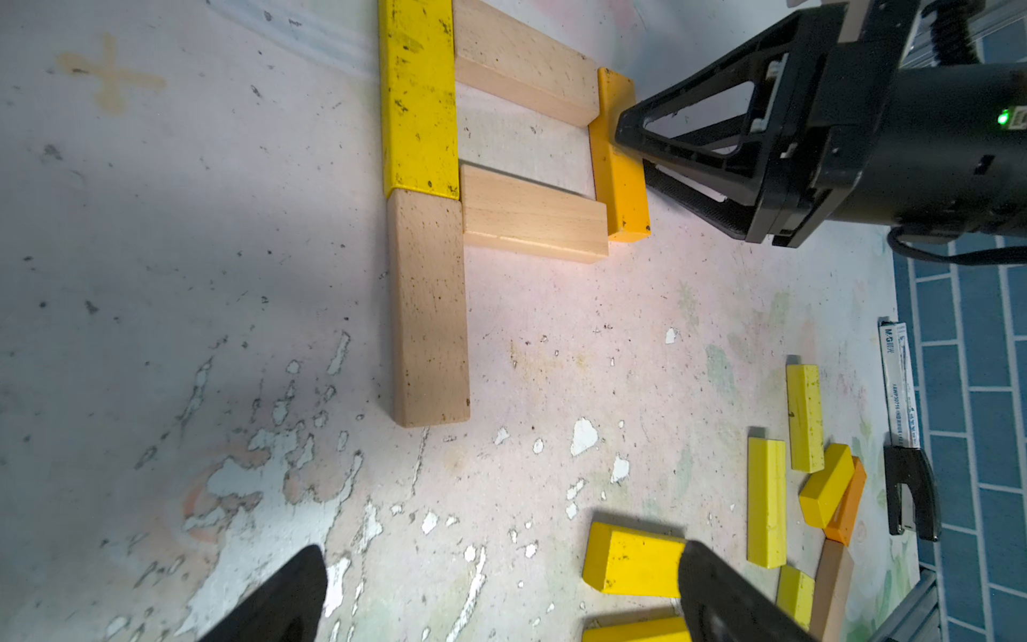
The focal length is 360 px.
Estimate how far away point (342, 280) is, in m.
0.142
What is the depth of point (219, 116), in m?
0.125
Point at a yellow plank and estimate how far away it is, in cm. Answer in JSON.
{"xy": [416, 96], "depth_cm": 14.9}
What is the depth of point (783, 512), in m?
0.282
